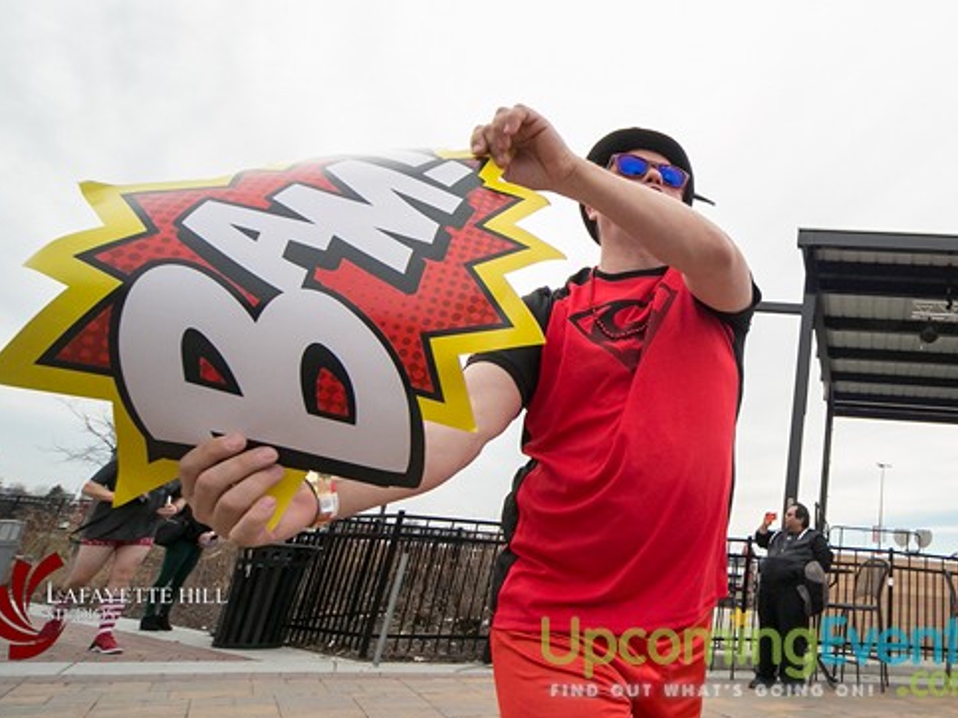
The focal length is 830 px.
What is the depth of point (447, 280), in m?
1.25
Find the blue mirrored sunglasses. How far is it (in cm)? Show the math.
Position in the image: (645, 165)
Endpoints: (609, 159), (687, 179)
Span in pixels = √((687 - 609)² + (179 - 159)²) = 81 px
True span ≈ 16.4 cm
Distance = focal length · true span / span in pixels = 830 · 16.4 / 81 = 168.0 cm
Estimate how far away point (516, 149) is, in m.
1.34
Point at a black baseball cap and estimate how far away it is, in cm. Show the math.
Position in the image: (641, 143)
Endpoints: (586, 157), (687, 155)
Span in pixels = √((687 - 586)² + (157 - 155)²) = 101 px
True span ≈ 21.4 cm
Distance = focal length · true span / span in pixels = 830 · 21.4 / 101 = 175.9 cm
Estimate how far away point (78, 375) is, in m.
1.17
